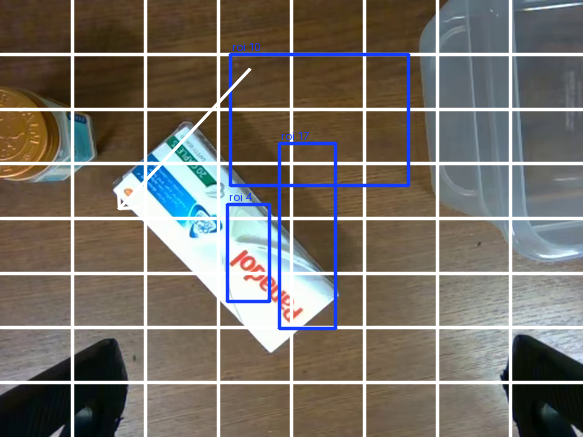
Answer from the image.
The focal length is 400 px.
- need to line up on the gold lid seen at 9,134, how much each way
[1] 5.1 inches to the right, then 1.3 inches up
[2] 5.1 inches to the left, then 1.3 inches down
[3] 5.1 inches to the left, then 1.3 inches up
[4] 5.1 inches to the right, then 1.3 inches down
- 3
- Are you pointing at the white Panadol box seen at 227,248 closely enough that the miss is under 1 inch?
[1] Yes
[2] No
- 2
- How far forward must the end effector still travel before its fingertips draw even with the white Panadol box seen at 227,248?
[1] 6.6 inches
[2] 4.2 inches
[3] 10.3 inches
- 2
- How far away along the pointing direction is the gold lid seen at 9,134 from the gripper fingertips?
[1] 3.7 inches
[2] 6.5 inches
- 1
